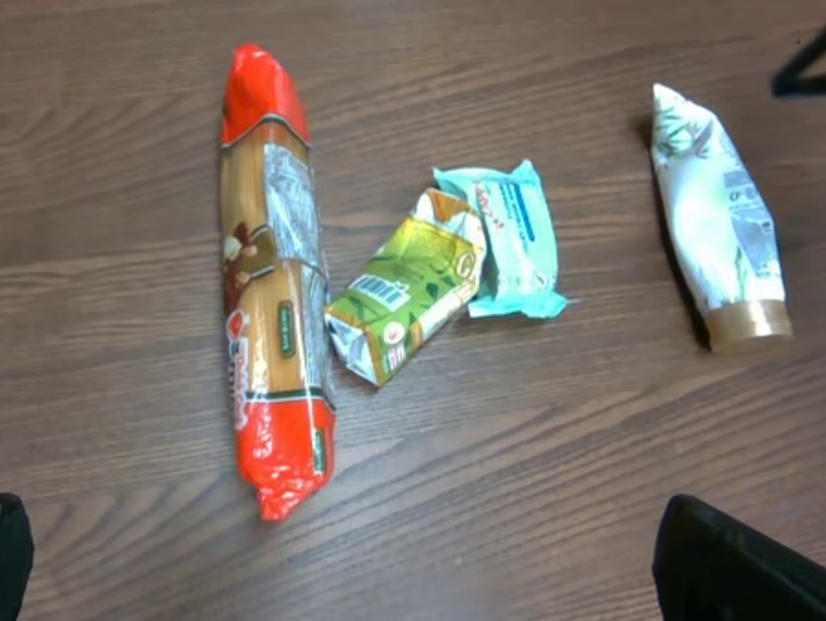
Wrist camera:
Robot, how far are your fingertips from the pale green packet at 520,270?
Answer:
32.5 centimetres.
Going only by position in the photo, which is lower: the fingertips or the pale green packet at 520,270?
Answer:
The fingertips.
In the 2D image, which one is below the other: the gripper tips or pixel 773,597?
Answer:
Pixel 773,597.
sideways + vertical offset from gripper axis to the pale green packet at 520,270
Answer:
Right 12.3 centimetres; down 7.2 centimetres.
